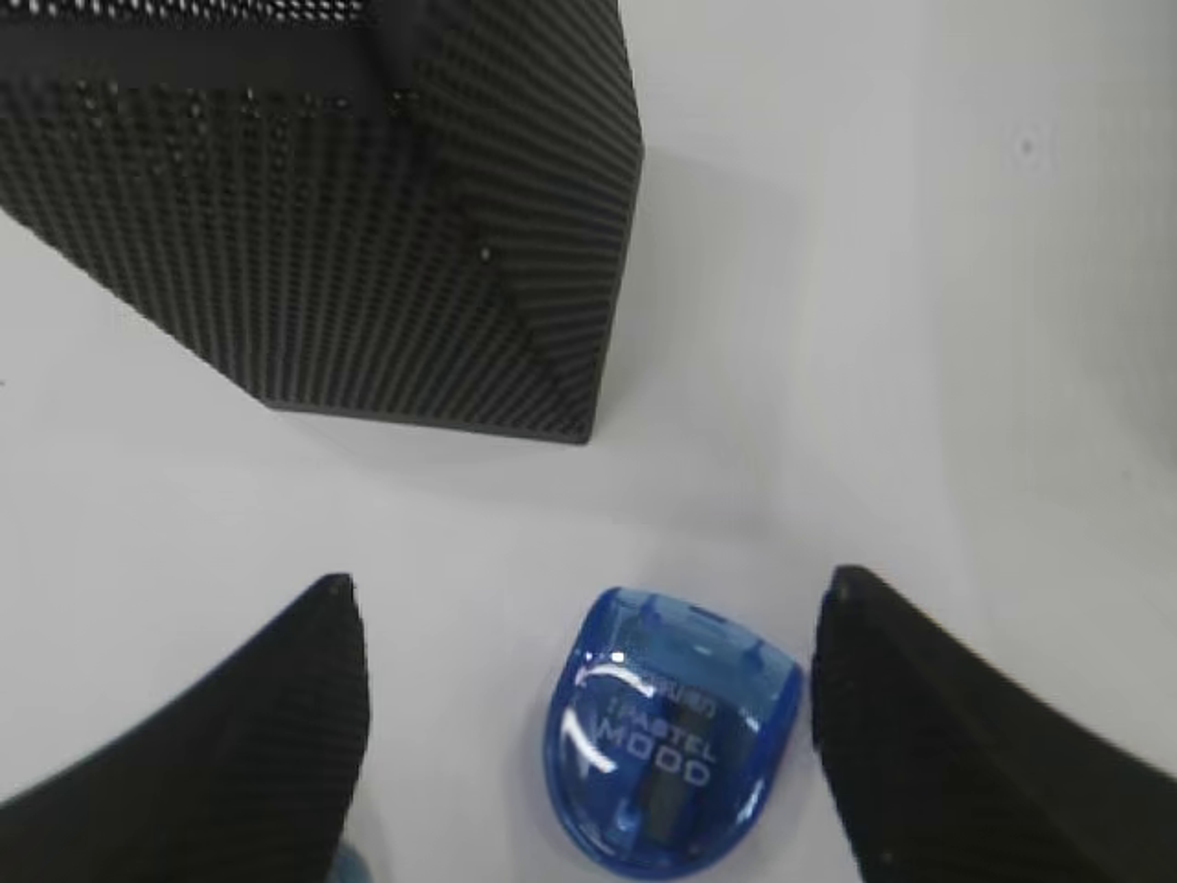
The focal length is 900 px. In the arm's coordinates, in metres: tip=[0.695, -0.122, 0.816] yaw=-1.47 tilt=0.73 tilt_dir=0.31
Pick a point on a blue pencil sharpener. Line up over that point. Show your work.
Blue pencil sharpener: pixel (675, 755)
Spot straight below the gripper: (614, 611)
Gap right in the picture ≈ 0.010 m
Gap up in the picture ≈ -0.022 m
Picture right, in the arm's axes = (cos(yaw), sin(yaw)) = (cos(-1.47), sin(-1.47)) = (0.101, -0.995)
Picture up, in the arm's axes = (-sin(yaw), cos(yaw)) = (0.995, 0.101)
Move = gap right × picture right + gap up × picture up = 0.010 × (0.101, -0.995) + (-0.022) × (0.995, 0.101) = (-0.021, -0.012) m
New position = tip + move = (0.695, -0.122) + (-0.021, -0.012) = (0.674, -0.134) m
Distance to move = √((-0.021)² + (-0.012)²) = 0.024 m
Lined up before moving (within 0.02 m)? 0.024 ≥ 0.02, so no
